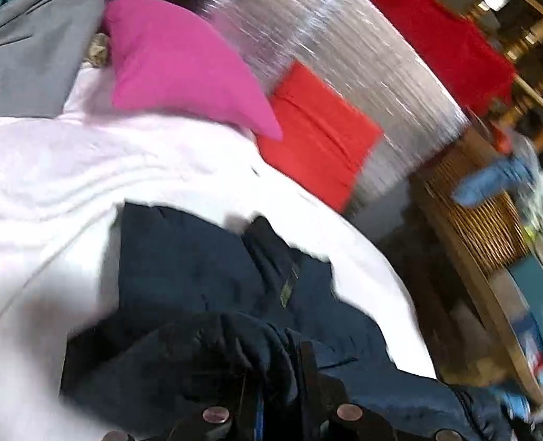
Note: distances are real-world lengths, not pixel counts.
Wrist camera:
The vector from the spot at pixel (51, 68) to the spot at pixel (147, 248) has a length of 14.7 in.
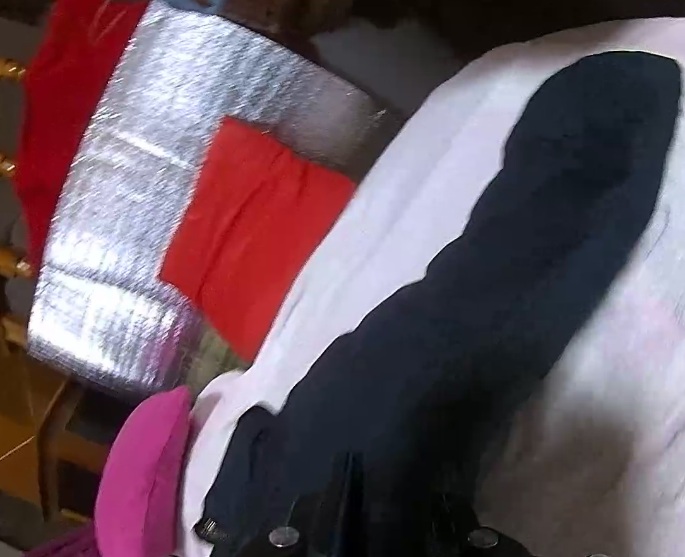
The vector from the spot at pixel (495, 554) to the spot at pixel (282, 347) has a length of 18.6 in.
